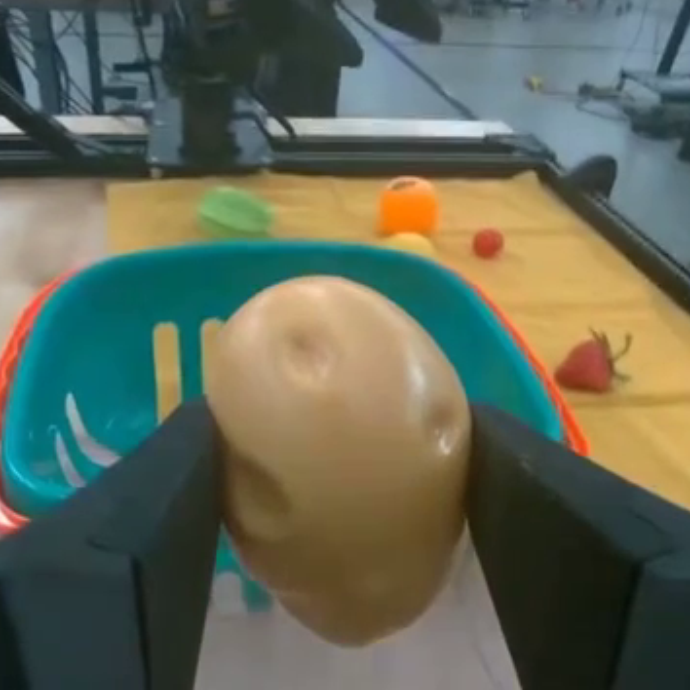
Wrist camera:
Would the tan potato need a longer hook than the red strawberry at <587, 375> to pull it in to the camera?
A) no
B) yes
A
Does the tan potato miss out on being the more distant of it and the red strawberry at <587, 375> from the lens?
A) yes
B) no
A
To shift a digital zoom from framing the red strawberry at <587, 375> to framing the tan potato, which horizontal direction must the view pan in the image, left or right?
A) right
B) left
B
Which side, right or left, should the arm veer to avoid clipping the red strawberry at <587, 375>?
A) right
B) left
B
